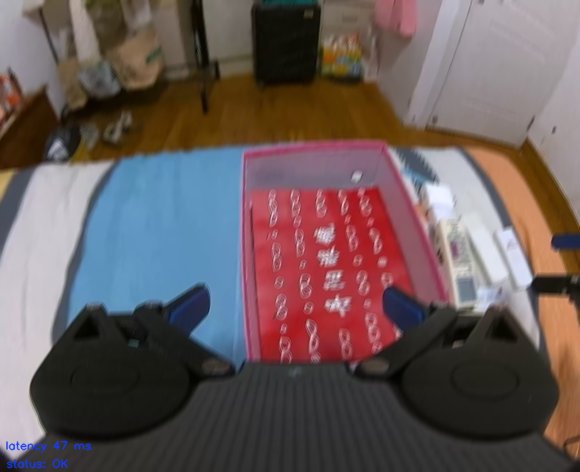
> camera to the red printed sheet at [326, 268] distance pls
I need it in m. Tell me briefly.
It's about 0.359 meters away.
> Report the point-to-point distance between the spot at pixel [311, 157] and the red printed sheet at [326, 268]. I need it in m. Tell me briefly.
Approximately 0.158 meters.
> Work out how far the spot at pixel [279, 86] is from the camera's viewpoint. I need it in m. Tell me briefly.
Somewhere near 1.459 meters.
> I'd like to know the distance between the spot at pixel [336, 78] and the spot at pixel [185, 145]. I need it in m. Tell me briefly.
Just about 1.017 meters.
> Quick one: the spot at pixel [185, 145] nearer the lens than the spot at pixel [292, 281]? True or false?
False.
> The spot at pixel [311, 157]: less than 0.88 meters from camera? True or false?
True.
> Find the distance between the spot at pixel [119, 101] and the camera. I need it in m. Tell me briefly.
Looks like 1.349 meters.
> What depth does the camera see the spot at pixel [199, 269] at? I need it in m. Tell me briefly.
About 0.386 meters.
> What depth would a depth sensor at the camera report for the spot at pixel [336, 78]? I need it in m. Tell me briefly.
It's 1.515 meters away.
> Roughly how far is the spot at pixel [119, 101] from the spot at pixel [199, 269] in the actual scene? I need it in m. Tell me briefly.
About 1.615 meters, straight-line.
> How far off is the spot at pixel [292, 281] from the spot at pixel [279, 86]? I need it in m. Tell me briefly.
Around 1.422 meters.
